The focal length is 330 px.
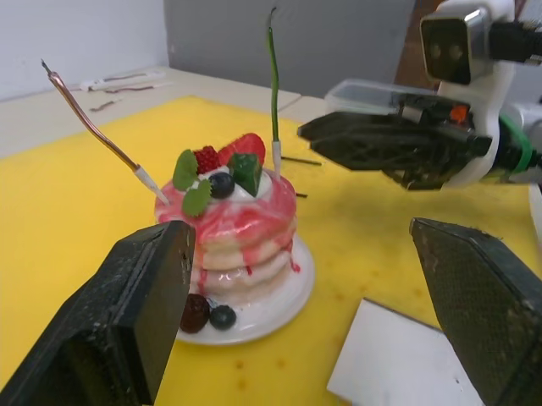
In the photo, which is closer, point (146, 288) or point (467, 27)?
point (146, 288)

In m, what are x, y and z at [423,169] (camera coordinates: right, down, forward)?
(0.099, -0.023, 0.217)

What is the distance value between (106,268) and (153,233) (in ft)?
0.050

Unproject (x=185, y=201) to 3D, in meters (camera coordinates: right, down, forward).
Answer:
(-0.044, -0.002, 0.166)

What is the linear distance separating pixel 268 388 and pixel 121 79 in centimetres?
70.6

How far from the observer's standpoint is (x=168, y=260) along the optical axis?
7.4 cm

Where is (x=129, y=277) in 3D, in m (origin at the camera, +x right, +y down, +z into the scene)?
(-0.028, 0.014, 0.064)

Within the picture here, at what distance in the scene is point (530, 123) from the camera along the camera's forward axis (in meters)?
0.220

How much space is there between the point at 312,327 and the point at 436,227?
0.123m

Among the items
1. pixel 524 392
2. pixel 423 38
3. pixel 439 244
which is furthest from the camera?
pixel 423 38

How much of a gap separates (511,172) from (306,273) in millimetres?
158

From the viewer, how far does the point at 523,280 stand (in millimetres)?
63

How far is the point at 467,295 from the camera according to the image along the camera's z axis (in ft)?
0.244

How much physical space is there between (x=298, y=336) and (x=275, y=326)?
1.7 centimetres

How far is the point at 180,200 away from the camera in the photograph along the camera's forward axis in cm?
17.4

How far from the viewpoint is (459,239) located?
0.077 metres

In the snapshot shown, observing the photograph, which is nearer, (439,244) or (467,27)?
(439,244)

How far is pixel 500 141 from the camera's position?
0.213 metres

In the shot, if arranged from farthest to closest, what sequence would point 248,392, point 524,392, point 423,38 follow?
point 423,38 > point 248,392 > point 524,392

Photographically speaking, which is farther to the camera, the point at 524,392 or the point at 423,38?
the point at 423,38

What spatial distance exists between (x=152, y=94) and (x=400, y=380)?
60.9 cm

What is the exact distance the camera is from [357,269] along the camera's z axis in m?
0.230

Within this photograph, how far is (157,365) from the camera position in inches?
2.66
